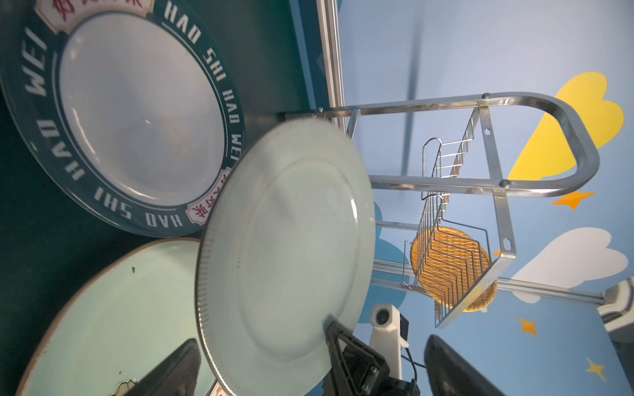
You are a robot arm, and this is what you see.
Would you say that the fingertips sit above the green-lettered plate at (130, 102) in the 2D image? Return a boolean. False.
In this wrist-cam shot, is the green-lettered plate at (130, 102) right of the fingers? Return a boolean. False
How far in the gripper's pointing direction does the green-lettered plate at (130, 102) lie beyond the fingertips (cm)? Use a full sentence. Depth-wise, along the approach, the green-lettered plate at (130, 102) lies in front of the fingers by 13.1 cm.
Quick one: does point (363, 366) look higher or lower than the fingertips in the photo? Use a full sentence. Point (363, 366) is lower in the photo.
